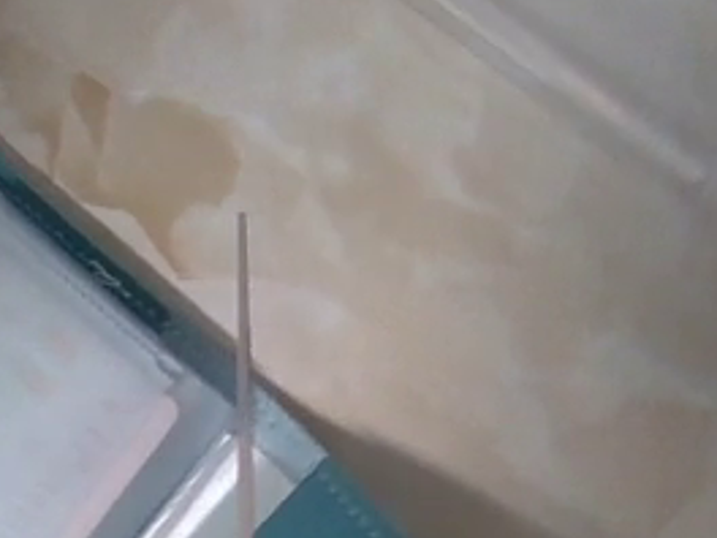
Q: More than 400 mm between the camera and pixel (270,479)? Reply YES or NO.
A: NO
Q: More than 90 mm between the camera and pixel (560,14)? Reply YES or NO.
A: YES
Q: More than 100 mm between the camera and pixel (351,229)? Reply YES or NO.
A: YES
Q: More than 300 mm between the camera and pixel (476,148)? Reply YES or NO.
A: NO
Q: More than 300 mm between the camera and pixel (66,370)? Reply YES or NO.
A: NO
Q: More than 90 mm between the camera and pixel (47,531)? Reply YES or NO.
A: YES
